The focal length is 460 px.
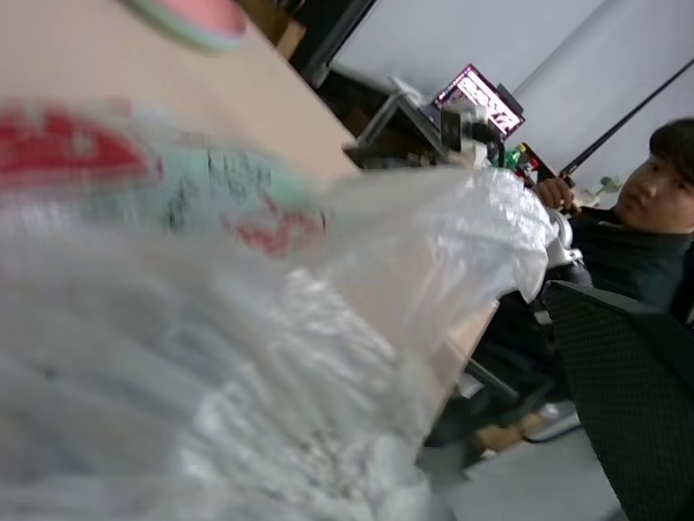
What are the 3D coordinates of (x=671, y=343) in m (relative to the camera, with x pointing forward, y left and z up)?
(0.067, -0.048, -0.012)

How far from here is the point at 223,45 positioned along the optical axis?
0.582 meters

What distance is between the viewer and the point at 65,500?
12.5 centimetres

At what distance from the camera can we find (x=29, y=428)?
127 millimetres

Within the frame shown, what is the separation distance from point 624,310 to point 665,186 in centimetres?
107.2

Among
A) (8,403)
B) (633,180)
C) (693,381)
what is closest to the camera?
(693,381)

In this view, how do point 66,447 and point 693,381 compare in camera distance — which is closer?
point 693,381

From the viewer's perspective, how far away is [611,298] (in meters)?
0.083

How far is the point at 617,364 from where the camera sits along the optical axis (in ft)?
0.244

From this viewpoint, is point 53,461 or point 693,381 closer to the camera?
point 693,381

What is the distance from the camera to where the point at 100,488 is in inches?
5.17

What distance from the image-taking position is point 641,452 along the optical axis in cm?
7.0

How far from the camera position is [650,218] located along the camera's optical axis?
3.184 feet

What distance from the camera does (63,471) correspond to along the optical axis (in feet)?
0.418

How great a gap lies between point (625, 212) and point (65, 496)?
3.734 feet

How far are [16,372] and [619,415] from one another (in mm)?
153

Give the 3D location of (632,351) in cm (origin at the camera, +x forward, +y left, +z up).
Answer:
(7.0, -4.4, -1.4)

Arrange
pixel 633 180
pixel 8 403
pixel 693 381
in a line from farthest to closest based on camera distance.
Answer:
pixel 633 180 > pixel 8 403 > pixel 693 381

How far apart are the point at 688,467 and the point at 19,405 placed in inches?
6.12

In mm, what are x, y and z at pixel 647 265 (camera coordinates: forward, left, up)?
(957, -627, -11)

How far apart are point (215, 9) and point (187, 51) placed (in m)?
0.141

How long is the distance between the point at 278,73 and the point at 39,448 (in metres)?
0.669
